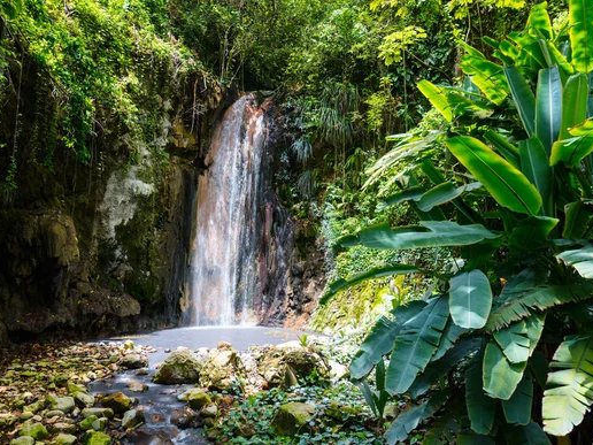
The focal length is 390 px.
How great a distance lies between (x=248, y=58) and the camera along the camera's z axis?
42.4ft

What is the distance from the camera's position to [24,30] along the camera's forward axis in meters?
5.01

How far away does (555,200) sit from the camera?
87.0 inches

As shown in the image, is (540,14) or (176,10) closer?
(540,14)

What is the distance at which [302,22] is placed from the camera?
41.9 feet

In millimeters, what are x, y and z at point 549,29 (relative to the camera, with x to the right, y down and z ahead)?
(1869, -1427, 2966)

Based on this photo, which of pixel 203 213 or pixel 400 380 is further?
pixel 203 213

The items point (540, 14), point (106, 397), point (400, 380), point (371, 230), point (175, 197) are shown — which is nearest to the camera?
point (400, 380)

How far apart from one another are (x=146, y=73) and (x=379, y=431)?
28.0 ft

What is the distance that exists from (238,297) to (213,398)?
21.8ft

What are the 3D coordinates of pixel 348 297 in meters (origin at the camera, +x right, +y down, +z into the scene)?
(1.04, 1.49, 7.87)

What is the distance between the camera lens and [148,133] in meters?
8.39

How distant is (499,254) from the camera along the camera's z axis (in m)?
3.10

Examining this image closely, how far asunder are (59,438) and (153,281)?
576 cm

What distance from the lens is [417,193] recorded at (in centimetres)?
239

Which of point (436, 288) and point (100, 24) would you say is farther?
point (100, 24)

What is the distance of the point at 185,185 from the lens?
10.2 meters

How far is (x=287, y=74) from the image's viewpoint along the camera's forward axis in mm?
12411

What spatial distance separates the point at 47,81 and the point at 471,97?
5756 mm

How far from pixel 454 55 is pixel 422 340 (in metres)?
9.27

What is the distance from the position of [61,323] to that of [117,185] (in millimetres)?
3005

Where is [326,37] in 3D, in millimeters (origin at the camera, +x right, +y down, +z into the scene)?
(817, -5025, 10676)

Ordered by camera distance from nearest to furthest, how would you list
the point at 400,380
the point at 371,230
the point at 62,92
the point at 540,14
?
the point at 400,380 < the point at 371,230 < the point at 540,14 < the point at 62,92
